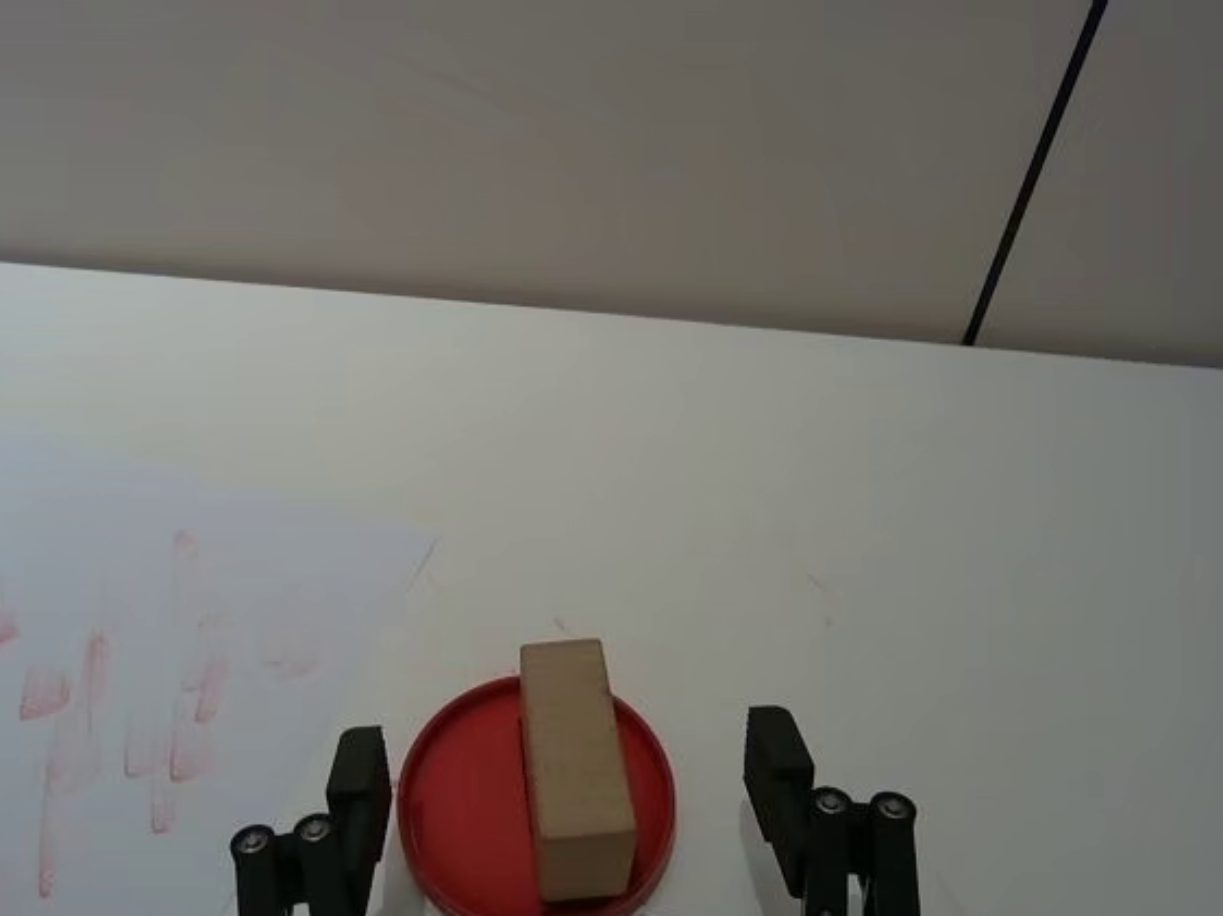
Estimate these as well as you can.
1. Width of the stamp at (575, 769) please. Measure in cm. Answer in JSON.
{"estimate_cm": 2.0}
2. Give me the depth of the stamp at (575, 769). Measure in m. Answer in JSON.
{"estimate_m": 0.176}
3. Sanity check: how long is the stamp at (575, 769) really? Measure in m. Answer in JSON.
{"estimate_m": 0.056}
